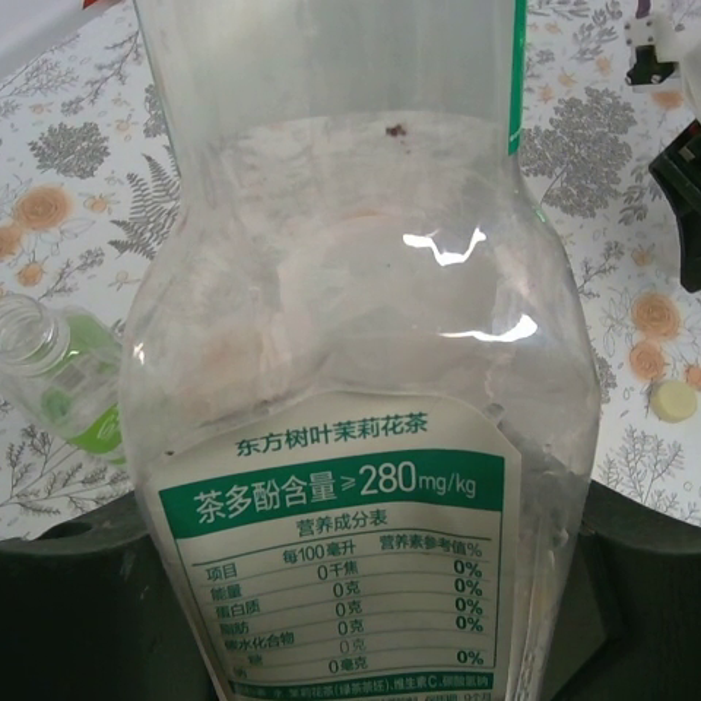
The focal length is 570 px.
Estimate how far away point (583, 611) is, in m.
0.072
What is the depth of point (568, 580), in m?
0.076
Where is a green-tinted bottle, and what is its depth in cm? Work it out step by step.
Location: (51, 373)
Edge pixels: (34, 420), (88, 312)
Apparent size = √((88 - 34)² + (420 - 312)²) = 121 px
True size ≈ 6.0 cm
Distance from the camera = focal length · true size / apparent size = 570 · 6.0 / 121 = 28.3 cm
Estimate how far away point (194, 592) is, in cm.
7.5
